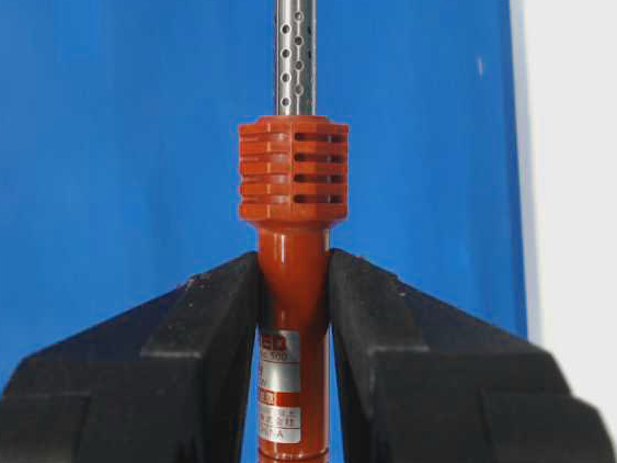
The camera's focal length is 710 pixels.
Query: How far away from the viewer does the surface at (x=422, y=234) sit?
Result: approx. 29.0 cm
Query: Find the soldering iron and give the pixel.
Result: (x=294, y=243)
